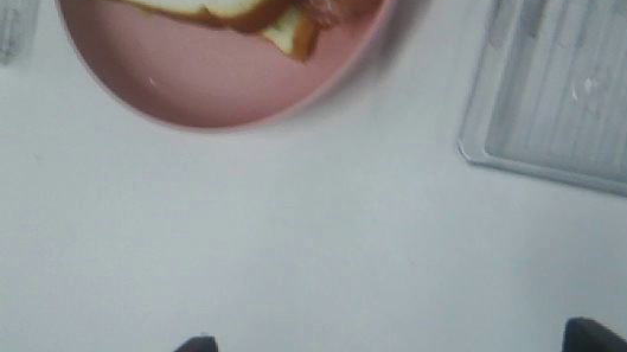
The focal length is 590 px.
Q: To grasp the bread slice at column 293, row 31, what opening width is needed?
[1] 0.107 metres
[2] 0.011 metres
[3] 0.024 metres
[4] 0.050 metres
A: 3
